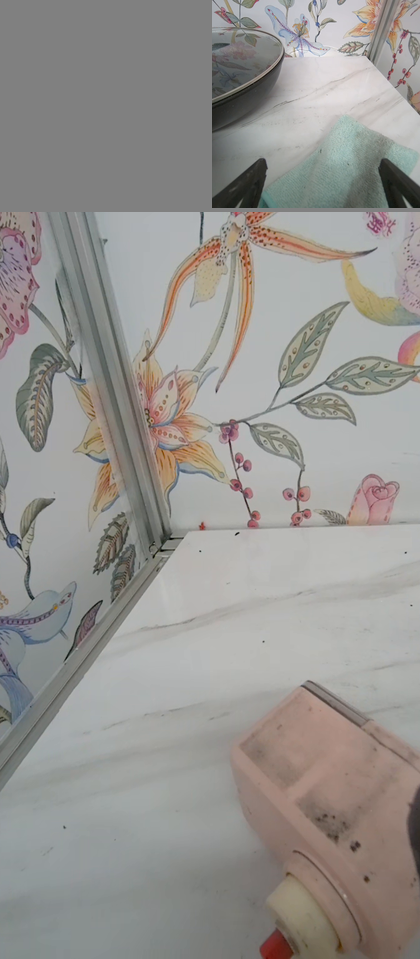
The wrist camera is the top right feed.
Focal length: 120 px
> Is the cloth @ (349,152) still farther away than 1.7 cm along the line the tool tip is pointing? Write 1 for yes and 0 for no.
1
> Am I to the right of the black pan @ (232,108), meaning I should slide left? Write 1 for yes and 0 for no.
1
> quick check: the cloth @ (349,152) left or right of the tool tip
Right
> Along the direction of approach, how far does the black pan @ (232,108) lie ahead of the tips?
63 mm
